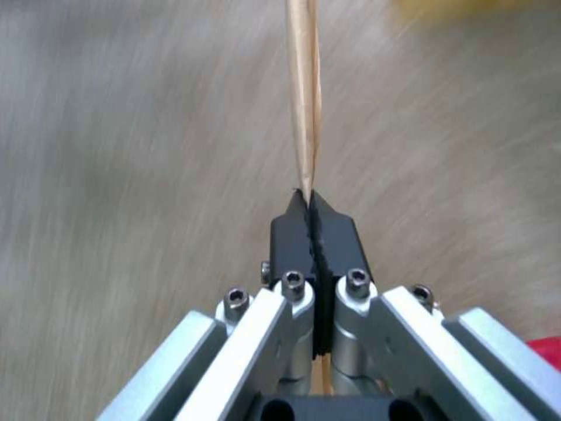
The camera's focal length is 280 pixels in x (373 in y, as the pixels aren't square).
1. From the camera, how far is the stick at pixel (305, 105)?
Around 12.3 cm
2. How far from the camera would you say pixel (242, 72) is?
Around 27.5 cm
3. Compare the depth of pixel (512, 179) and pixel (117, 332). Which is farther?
Pixel (512, 179)
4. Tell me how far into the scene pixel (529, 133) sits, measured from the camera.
Around 27.8 cm
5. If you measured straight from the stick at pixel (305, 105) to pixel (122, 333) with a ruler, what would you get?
Around 17.4 cm
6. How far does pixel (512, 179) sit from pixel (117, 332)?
Around 34.8 cm
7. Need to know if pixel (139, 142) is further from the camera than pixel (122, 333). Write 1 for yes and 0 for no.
1
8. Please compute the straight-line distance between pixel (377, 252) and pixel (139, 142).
Around 21.2 cm
